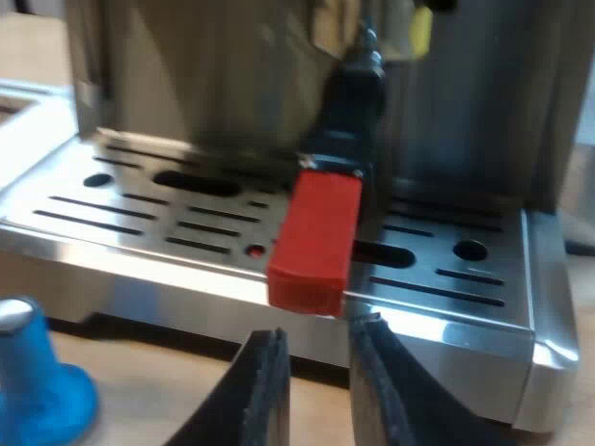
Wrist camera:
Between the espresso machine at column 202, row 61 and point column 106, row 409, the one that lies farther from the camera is the espresso machine at column 202, row 61.
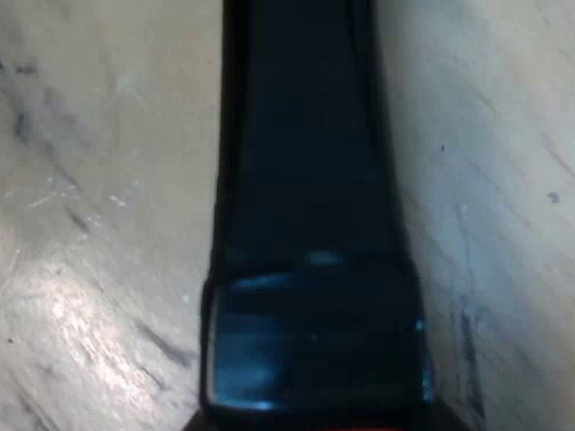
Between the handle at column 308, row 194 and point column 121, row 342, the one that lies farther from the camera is point column 121, row 342.
